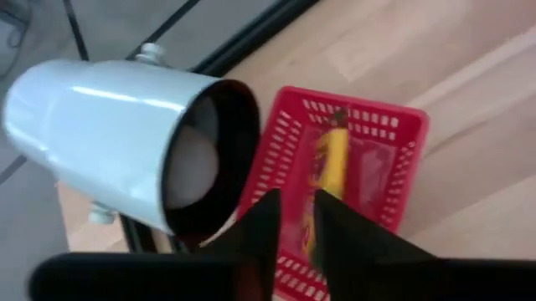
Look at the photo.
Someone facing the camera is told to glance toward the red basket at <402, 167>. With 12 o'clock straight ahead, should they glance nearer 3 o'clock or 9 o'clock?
9 o'clock
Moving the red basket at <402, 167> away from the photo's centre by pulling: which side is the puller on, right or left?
Right
